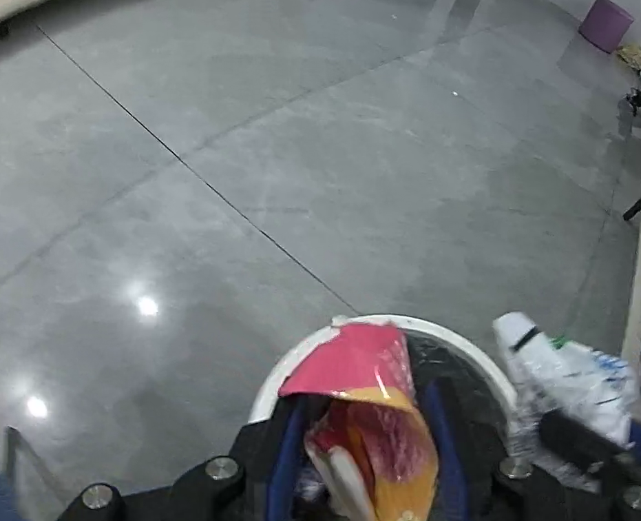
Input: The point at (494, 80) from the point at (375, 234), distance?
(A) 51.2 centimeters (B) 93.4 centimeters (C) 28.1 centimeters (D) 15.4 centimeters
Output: (B)
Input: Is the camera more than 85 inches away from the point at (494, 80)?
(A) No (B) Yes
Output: (A)
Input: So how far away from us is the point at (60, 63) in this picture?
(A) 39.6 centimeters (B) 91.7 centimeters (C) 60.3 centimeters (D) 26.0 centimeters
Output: (B)
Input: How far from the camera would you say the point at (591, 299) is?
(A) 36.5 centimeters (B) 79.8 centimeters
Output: (B)
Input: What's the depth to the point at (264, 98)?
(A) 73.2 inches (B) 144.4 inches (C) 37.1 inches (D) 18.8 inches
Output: (C)
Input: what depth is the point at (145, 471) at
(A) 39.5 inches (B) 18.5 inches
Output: (B)
